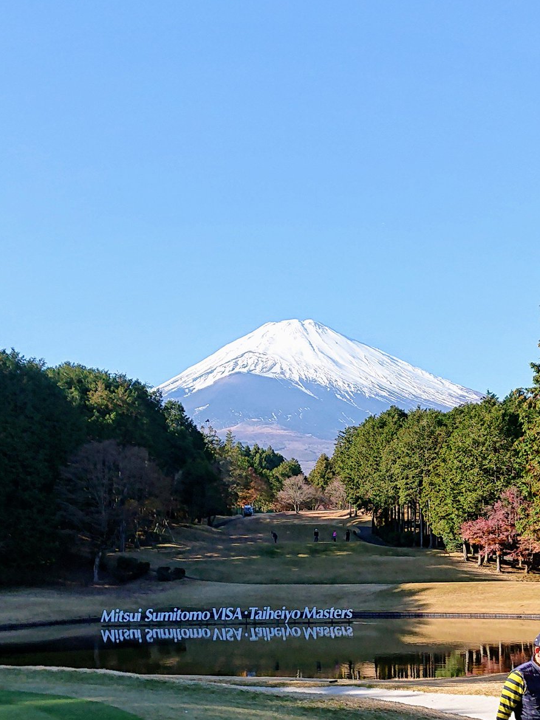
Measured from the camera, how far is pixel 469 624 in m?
41.8

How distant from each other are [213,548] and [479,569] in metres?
22.9

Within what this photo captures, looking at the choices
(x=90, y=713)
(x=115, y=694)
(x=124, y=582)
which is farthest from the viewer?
(x=124, y=582)

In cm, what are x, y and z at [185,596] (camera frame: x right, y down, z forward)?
(-516, 1447, 4893)

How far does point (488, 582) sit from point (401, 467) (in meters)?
26.9

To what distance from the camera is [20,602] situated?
148 feet

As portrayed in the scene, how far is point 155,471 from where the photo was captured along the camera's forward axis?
63.6 meters

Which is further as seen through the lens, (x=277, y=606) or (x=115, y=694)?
(x=277, y=606)

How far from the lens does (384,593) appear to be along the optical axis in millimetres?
49930

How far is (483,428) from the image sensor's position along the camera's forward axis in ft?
203

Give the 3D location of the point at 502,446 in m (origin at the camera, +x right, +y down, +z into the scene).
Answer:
(17.62, 6.60, 60.85)

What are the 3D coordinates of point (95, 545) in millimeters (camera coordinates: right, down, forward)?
(-12216, 12942, 55965)

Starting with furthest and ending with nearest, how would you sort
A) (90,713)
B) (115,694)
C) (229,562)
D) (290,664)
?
(229,562)
(290,664)
(115,694)
(90,713)

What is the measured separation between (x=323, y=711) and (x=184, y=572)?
39911 mm

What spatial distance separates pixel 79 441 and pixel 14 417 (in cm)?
663

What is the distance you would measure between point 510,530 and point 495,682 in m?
34.7

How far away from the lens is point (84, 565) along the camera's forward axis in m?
57.4

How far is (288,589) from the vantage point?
168 ft

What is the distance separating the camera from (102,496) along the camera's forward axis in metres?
56.1

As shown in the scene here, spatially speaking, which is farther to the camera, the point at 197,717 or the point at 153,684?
the point at 153,684

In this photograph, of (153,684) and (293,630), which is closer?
(153,684)

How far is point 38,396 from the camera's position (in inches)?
2238

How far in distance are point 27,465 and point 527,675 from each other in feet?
160
